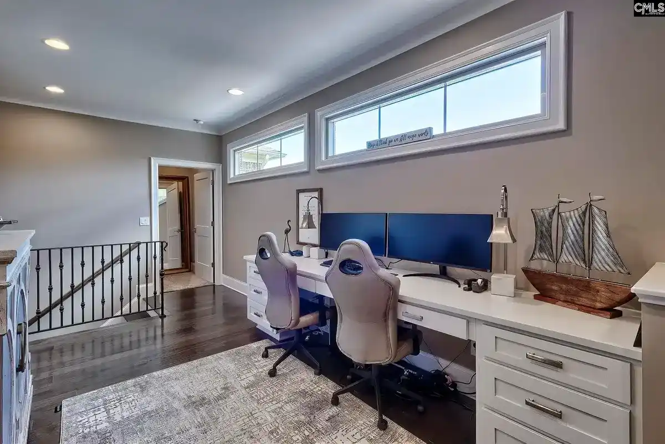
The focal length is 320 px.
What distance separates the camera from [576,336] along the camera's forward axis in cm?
120

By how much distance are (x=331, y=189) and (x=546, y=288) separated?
6.84ft

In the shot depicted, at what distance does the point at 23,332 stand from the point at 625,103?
326 centimetres

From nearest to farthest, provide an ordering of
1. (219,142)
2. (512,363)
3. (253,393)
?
(512,363)
(253,393)
(219,142)

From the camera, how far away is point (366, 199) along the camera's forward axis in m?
2.89

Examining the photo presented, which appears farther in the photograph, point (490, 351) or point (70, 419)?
point (70, 419)

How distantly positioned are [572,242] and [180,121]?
16.1 ft

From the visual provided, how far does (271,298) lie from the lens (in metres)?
2.57

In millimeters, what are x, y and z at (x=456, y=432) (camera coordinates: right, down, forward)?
(720, 1223, 1836)

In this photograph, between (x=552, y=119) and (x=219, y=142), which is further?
(x=219, y=142)

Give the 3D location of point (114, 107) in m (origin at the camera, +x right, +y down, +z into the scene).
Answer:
(-2.80, -1.46, 4.05)

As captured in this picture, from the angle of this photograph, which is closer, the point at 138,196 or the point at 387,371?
the point at 387,371

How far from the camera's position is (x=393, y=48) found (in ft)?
8.37

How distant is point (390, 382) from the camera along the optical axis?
212 cm

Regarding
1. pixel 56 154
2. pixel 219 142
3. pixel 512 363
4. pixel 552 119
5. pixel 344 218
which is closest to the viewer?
pixel 512 363

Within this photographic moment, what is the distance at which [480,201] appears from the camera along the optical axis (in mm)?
2127

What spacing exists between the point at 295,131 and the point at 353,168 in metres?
1.22

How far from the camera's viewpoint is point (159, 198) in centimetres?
678

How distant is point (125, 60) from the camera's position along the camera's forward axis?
2.79 meters

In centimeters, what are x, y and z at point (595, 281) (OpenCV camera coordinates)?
(121, 27, 145)

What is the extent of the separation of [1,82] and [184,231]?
3.89 metres

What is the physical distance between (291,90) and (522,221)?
2.71 meters

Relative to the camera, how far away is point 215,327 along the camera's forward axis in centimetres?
349
